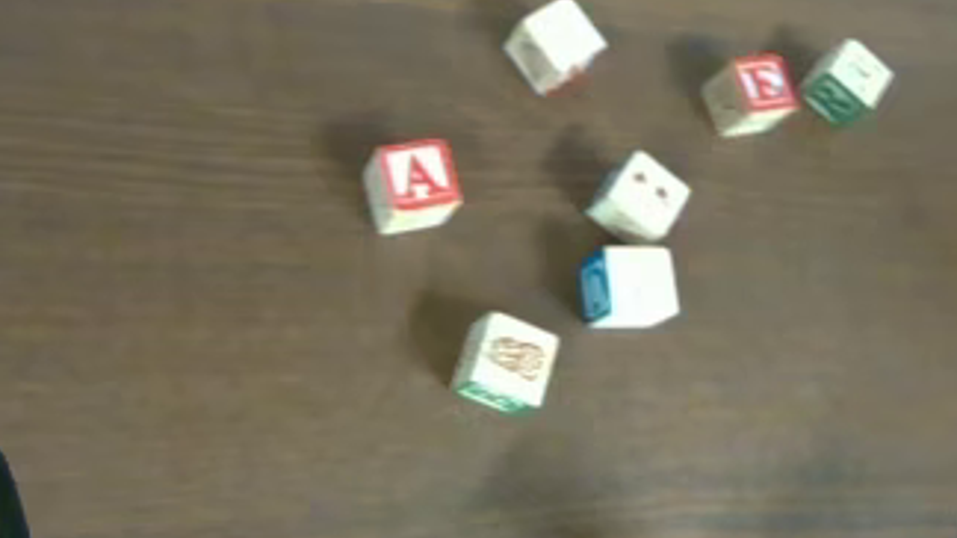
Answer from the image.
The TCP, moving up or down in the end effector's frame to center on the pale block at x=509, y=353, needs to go 0.17 m down.
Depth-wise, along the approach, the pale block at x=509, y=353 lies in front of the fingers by 0.24 m.
